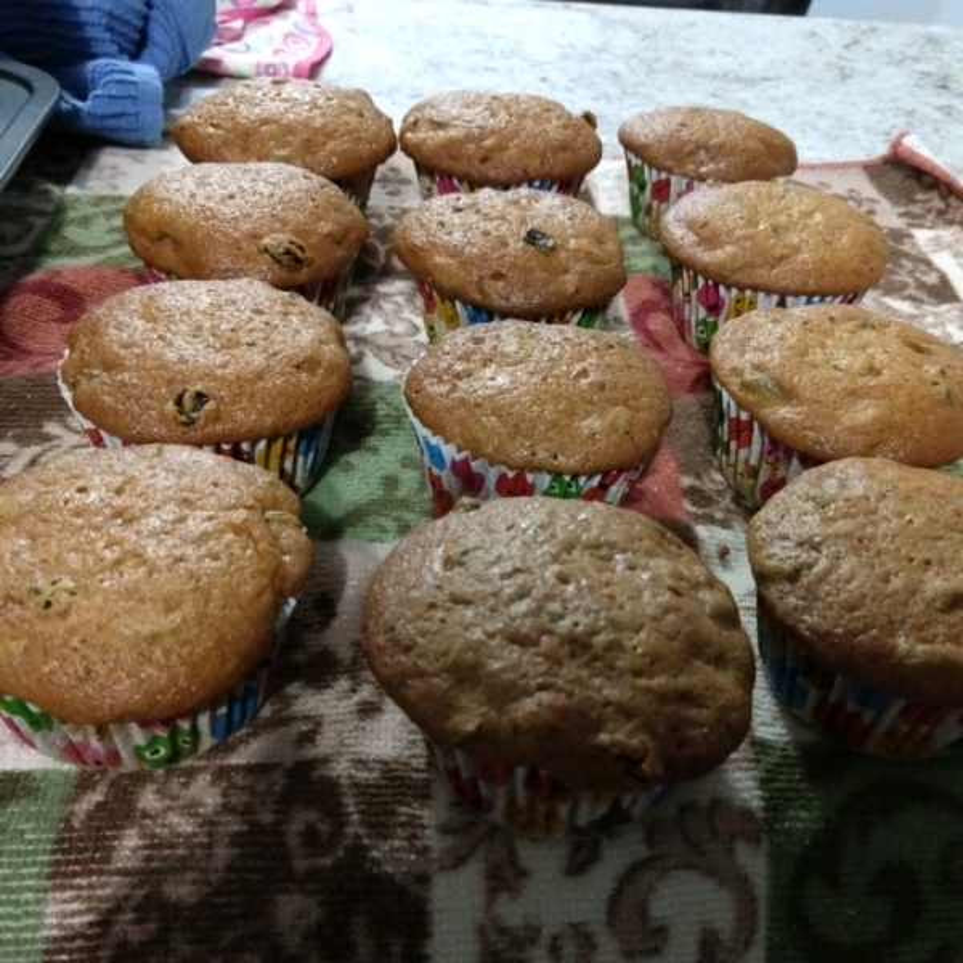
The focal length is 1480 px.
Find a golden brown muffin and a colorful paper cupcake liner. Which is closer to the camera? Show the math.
Golden brown muffin: pixel (560, 642), depth ≈ 28.0 cm
Colorful paper cupcake liner: pixel (259, 451), depth ≈ 34.5 cm
Comparison: 28.0 < 34.5
Closer to the camera: golden brown muffin
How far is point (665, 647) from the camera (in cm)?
28.3
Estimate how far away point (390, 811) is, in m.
0.298
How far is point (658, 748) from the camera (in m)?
0.275
